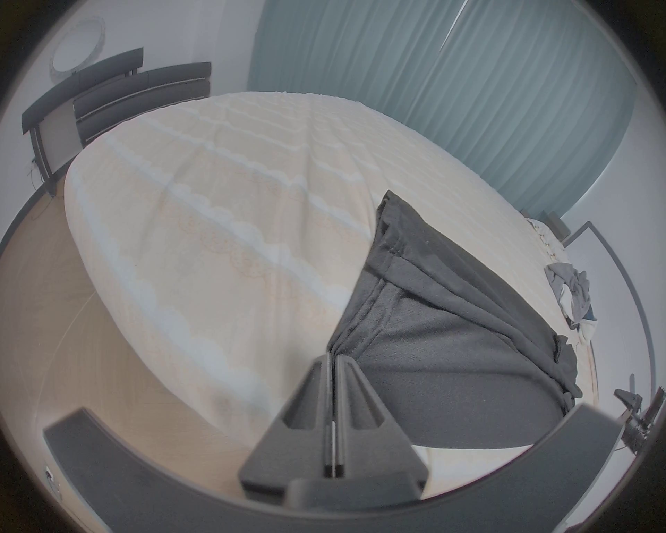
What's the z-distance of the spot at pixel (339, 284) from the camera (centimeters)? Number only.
12.4
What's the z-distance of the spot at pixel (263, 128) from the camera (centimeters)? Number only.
23.3
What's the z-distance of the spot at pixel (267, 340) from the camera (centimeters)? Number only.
8.9
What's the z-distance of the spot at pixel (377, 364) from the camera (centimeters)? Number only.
9.9
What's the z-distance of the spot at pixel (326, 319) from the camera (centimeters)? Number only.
10.6
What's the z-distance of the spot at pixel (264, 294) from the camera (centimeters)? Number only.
10.3
